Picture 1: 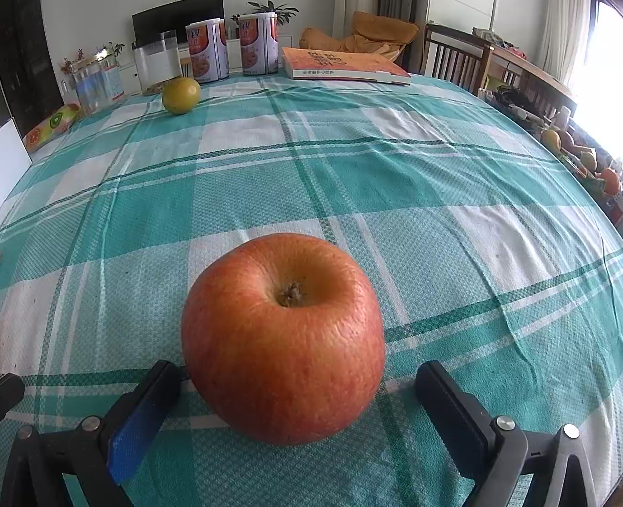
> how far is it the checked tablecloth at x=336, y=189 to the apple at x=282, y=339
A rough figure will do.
I get 14 cm.
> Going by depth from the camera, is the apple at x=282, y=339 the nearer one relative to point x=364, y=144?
Yes
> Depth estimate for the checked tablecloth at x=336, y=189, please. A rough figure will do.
19 cm.
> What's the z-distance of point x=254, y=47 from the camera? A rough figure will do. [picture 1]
Somewhere near 36 cm.
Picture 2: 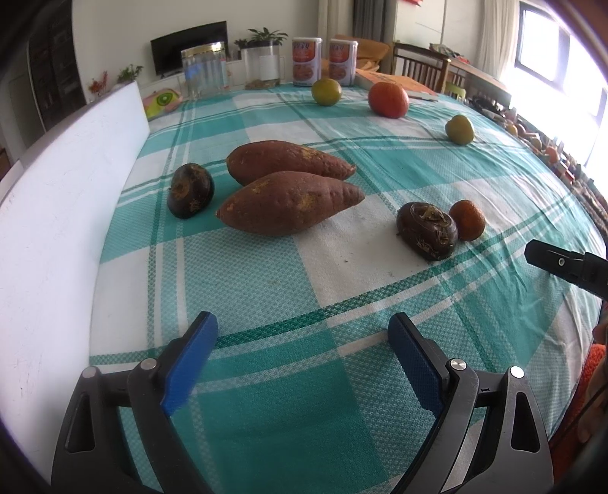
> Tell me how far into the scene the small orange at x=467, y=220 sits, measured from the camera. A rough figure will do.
It's about 14 cm away.
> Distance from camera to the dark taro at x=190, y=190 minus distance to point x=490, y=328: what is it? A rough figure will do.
Approximately 5 cm.
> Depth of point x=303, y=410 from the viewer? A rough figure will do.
About 9 cm.
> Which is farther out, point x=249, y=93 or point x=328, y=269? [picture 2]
Point x=249, y=93, it's more distant.
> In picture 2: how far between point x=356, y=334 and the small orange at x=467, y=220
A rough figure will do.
About 12 cm apart.
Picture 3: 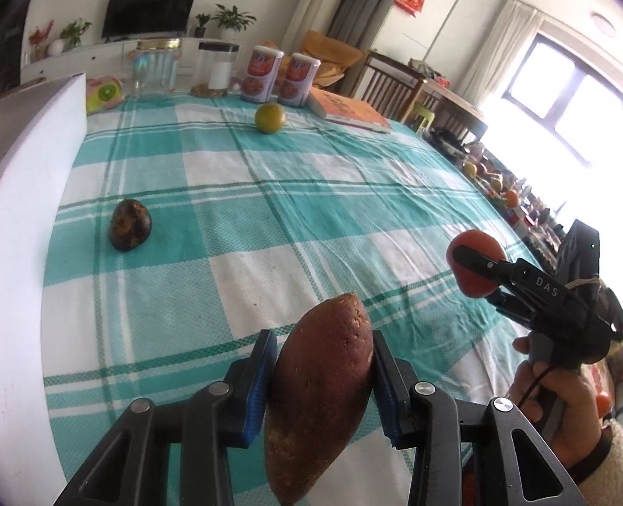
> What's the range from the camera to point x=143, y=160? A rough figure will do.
Estimated at 27 cm.
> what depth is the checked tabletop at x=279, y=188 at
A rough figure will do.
Maybe 30 cm.
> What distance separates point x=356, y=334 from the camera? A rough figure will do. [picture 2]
Estimated at 11 cm.
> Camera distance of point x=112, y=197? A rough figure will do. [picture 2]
The depth is 17 cm.
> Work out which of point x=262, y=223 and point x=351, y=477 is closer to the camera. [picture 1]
Point x=351, y=477 is closer to the camera.
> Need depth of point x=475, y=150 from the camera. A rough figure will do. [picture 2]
The depth is 27 cm.
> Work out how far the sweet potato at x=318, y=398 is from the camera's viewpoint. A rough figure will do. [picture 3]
That's 8 cm.
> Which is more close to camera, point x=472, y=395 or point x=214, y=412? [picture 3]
Point x=214, y=412 is in front.
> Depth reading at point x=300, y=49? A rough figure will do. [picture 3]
About 198 cm from the camera.
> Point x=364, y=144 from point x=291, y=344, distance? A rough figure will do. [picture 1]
Roughly 21 cm in a straight line.
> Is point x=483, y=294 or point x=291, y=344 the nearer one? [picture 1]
That's point x=291, y=344.
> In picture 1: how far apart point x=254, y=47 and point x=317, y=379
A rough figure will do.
About 49 cm, straight-line.
